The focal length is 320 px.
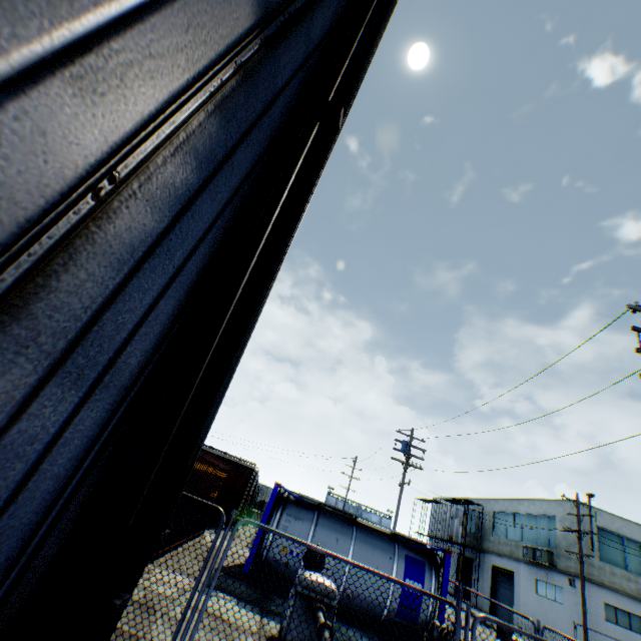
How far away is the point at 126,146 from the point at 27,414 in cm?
130

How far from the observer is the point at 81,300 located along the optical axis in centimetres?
153

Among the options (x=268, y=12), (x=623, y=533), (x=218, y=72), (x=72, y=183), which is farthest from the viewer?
(x=623, y=533)

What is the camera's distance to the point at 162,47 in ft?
4.82

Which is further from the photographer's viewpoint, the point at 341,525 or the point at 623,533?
the point at 623,533

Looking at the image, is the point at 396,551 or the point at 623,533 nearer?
the point at 396,551

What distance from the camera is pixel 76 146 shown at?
124cm

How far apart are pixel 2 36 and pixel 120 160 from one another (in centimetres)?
55

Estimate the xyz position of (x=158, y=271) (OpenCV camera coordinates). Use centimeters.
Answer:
(-103, -31, 204)

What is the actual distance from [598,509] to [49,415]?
36.5 m

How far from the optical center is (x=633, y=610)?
22.7 metres

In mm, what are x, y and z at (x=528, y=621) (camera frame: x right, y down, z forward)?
(16829, 24372, 25953)

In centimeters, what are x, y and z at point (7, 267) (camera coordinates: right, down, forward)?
(-113, -19, 115)

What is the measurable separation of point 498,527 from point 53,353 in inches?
1689

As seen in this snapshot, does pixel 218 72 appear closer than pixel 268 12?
Yes

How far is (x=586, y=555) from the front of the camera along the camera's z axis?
2150 cm

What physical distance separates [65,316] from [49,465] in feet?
2.83

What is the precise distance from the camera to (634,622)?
73.9 ft

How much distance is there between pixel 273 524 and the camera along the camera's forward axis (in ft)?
37.5

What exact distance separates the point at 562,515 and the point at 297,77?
35531 mm

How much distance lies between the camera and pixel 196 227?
230 cm

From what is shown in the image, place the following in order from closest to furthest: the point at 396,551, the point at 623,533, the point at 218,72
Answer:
the point at 218,72 < the point at 396,551 < the point at 623,533

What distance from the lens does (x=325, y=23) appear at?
332 cm
